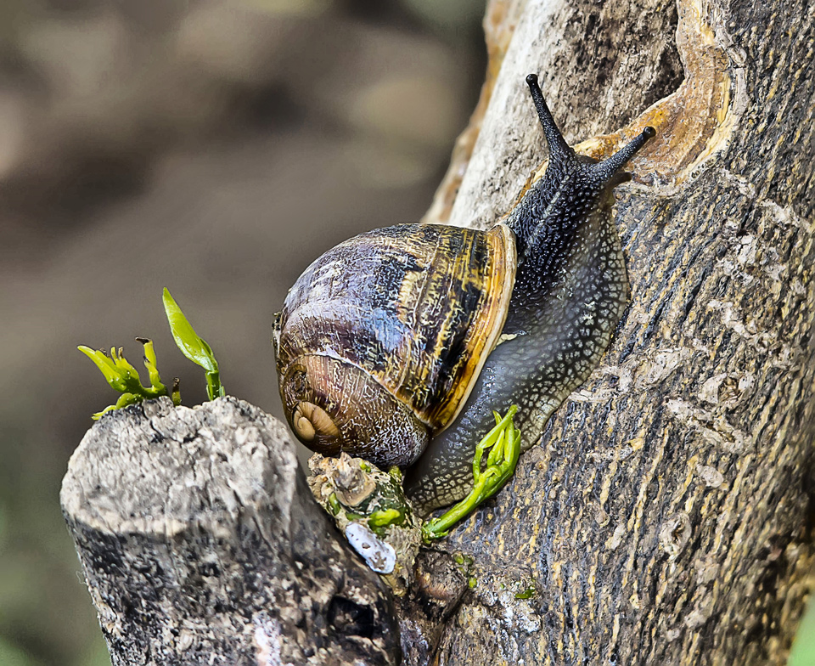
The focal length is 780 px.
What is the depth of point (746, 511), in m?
0.08
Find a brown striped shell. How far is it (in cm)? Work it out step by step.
Pixel: (391, 336)
Endpoints: (300, 438), (500, 224)
Span in the image = √((500 - 300)² + (438 - 224)²) = 293 px
Physical span ≈ 3.3 cm
Distance from the camera = focal length × physical span / span in the image = 780 × 3.3 / 293 = 8.8 cm
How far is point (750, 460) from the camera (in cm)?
8.0
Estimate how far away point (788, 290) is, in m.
0.08
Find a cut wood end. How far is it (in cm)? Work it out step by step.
Pixel: (178, 468)
Endpoints: (63, 483), (294, 451)
Span in the image = √((294 - 63)² + (483 - 451)²) = 233 px
Physical span ≈ 2.0 cm
Distance from the camera = focal length × physical span / span in the image = 780 × 2.0 / 233 = 6.7 cm
